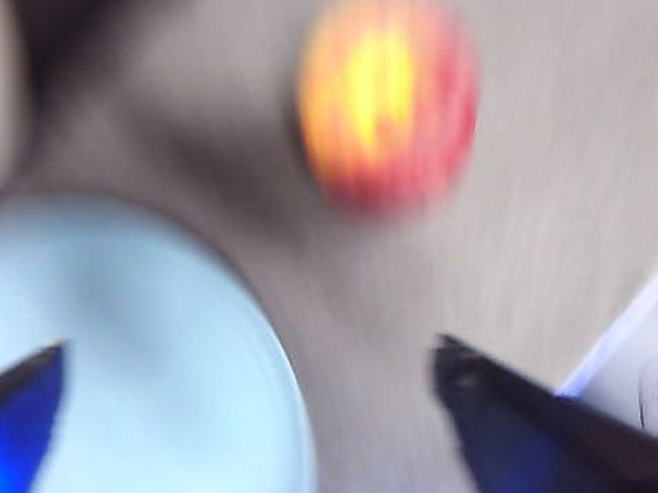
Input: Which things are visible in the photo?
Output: A red and yellow round object resembling an apple, a light blue round dish, a white item at the right edge, and dark and blue gripper fingers.
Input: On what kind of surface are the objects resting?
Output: A greyish-beige surface.
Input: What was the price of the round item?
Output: The photo cannot show that.
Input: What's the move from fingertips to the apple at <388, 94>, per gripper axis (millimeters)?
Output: 50 right / 38 up / 122 forward
